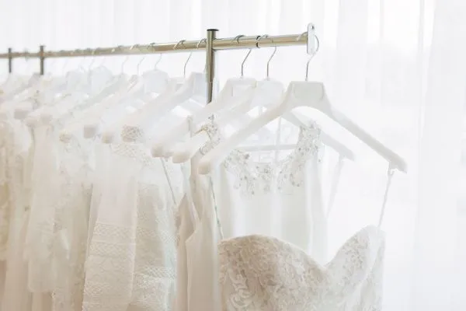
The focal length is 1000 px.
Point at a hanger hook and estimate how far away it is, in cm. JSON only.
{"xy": [312, 55], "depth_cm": 210.2}
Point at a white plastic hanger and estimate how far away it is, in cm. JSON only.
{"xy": [290, 103], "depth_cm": 206.7}
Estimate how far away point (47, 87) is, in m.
2.795
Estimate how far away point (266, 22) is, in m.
2.653
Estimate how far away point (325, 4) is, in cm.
247.8
